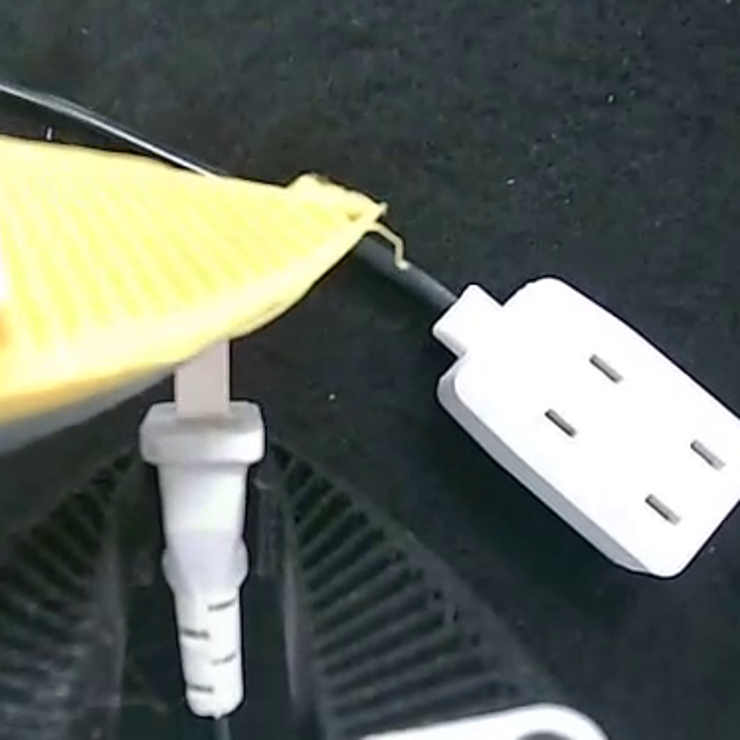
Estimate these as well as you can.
Estimate the physical length of the socket from the picture.
Along its longest axis, the socket measures 0.057 meters.
How far apart are the socket seen at (604, 422) and the plug seen at (208, 541) in real space, point to point?
From the socket to the plug it is 0.074 meters.
What width must the gripper clear to close on the socket?
Width-wise, the socket comes in at 0.032 meters.
Which of the two, the socket or the plug, is further from the camera?
Given the socket and the plug, the farther one from the lens is the socket.
